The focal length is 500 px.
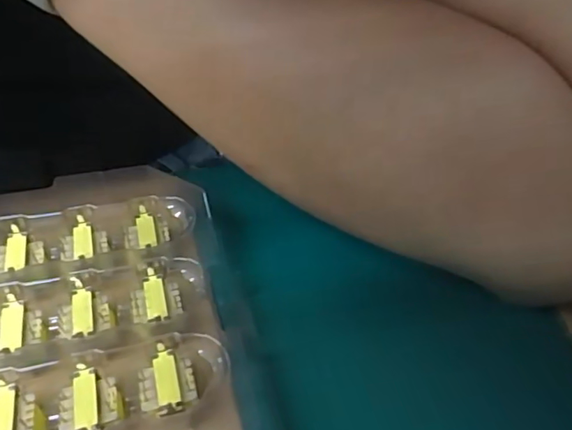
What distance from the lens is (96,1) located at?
0.137 meters

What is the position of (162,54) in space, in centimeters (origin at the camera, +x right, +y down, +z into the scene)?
(-3.4, -4.4, 13.9)

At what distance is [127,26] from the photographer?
13.8 cm

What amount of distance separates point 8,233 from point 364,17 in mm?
144

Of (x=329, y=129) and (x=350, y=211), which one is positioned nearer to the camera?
(x=329, y=129)

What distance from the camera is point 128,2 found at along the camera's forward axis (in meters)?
0.134

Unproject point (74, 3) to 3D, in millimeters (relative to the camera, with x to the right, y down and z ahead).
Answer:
(-59, -59, 141)

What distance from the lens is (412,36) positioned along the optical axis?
0.449 ft

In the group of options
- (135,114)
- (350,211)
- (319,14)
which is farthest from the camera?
(135,114)

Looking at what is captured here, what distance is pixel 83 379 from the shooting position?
150 millimetres

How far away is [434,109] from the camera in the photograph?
0.444 ft

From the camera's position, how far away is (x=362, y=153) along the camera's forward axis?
139 millimetres

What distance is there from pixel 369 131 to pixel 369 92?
10 mm

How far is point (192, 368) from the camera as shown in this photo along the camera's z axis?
0.157 m

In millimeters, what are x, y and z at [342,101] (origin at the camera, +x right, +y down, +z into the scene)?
(16, -31, 138)

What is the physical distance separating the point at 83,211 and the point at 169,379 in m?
0.074

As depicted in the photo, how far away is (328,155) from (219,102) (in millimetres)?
35

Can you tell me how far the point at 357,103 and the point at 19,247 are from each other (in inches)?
5.15

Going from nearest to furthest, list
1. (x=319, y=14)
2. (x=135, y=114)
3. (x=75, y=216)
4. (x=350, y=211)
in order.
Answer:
1. (x=319, y=14)
2. (x=350, y=211)
3. (x=75, y=216)
4. (x=135, y=114)

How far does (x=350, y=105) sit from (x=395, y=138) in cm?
1.5

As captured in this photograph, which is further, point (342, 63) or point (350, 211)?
point (350, 211)

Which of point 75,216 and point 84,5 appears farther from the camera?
point 75,216

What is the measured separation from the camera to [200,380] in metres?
0.155
